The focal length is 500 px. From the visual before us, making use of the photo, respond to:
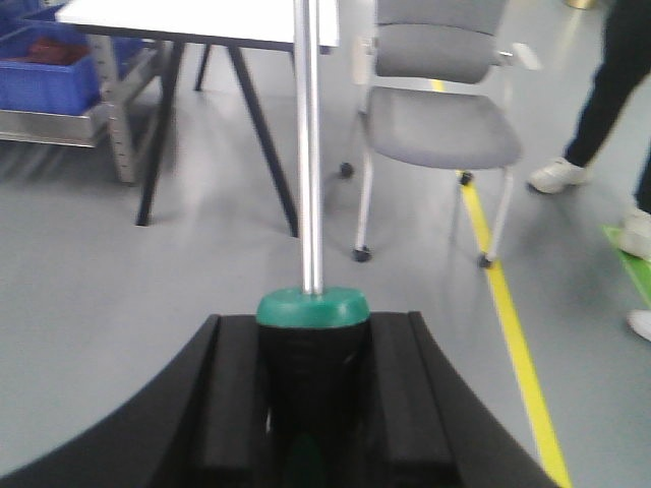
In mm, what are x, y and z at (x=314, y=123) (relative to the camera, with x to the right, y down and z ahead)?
(0, -24, 122)

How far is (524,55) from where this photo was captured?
5.224 ft

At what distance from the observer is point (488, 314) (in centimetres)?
158.1

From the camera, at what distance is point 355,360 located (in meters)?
0.101

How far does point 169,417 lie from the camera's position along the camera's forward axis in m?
0.073

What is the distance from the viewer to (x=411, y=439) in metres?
0.072

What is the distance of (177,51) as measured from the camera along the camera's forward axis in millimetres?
1362

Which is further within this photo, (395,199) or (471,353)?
(395,199)

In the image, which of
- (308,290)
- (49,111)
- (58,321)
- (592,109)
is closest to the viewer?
(308,290)

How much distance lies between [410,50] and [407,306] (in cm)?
85.4

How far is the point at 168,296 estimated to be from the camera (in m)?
1.536

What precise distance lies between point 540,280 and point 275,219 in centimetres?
94.4

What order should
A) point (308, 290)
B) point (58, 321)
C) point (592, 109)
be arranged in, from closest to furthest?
point (308, 290), point (58, 321), point (592, 109)

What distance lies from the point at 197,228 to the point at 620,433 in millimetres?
1397

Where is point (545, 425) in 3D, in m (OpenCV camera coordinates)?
(0.593, 0.529, 1.310)

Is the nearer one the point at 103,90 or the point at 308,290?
the point at 308,290

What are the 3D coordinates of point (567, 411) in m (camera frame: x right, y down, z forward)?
(0.666, 0.506, 1.347)

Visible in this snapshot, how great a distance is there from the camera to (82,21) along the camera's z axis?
1273 mm

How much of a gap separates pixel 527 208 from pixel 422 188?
0.415m

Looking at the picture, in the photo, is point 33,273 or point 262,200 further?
point 262,200

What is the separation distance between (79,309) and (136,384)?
13.07 inches

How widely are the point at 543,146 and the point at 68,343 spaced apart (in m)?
2.128

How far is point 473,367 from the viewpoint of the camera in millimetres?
1425
